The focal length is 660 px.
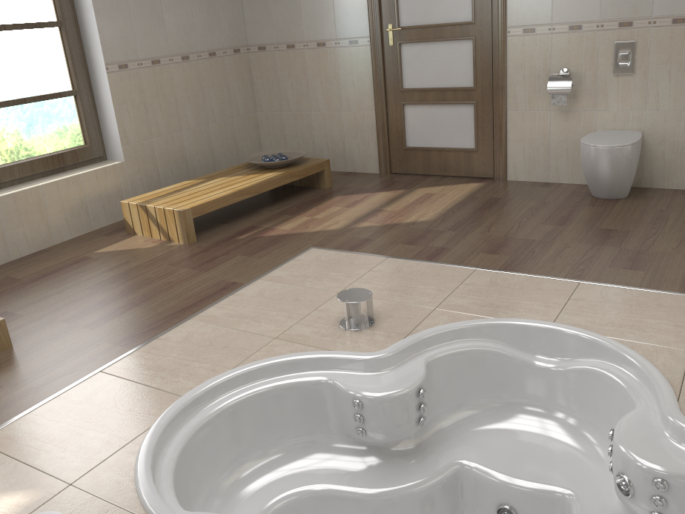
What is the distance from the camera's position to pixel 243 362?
8.46 feet

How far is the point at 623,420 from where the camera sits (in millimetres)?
2087

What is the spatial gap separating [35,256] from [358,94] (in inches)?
105

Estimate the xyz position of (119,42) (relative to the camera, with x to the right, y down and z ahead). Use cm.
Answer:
(-154, -148, 454)

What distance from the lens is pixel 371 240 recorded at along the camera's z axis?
381 cm

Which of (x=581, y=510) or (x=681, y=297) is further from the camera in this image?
(x=681, y=297)

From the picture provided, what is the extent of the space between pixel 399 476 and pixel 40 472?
123 centimetres

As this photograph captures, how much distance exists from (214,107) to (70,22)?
130 centimetres

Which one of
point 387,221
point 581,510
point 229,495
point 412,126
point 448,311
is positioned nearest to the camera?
point 581,510

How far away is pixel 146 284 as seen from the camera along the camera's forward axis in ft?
11.4

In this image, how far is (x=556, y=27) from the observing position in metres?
4.27

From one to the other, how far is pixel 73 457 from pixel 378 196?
9.92ft

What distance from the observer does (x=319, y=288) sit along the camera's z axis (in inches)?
126

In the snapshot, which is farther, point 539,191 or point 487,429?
point 539,191

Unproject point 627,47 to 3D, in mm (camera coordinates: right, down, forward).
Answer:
(1784, -1313, 4086)

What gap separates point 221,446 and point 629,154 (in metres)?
2.92

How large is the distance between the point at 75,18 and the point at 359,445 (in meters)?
3.53

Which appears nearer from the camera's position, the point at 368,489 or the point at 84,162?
the point at 368,489

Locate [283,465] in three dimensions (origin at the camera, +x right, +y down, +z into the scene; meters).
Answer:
(-0.23, 0.80, 2.54)

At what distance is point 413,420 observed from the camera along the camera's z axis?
8.01 feet

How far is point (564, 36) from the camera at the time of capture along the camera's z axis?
427 centimetres

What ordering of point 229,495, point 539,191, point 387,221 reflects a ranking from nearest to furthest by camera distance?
point 229,495, point 387,221, point 539,191

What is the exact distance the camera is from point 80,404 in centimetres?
239
